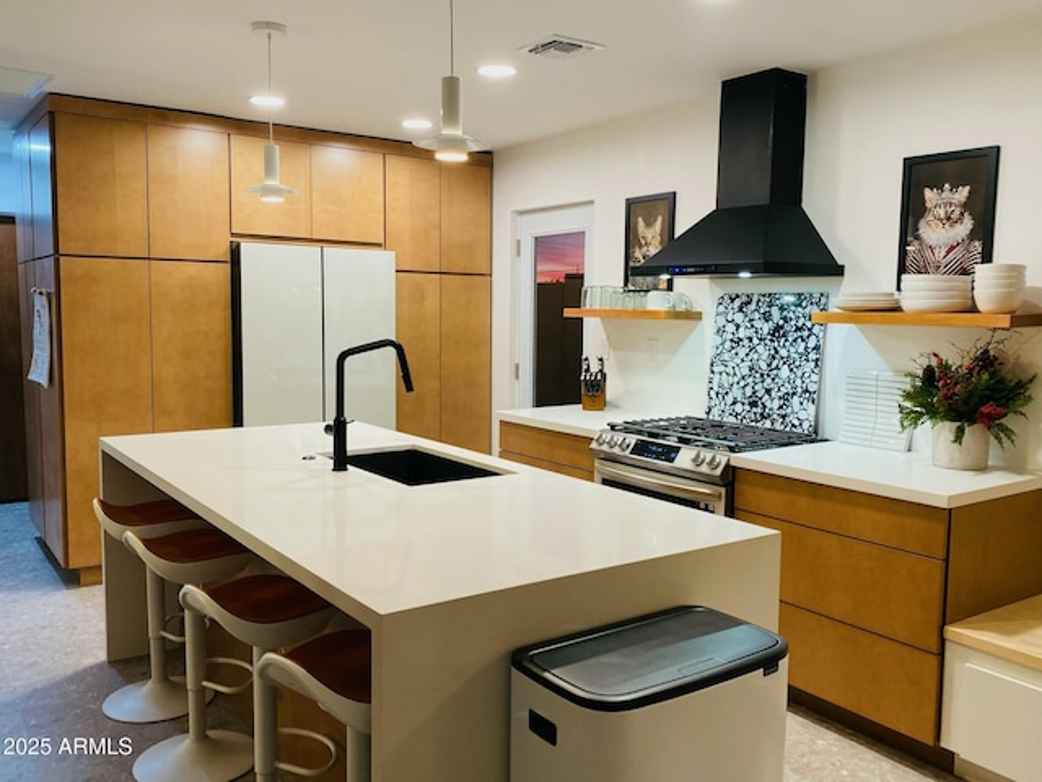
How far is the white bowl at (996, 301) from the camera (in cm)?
301.6
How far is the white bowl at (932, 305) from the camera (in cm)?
318.8
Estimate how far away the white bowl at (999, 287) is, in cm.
300.2
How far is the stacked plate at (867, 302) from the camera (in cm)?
343.2
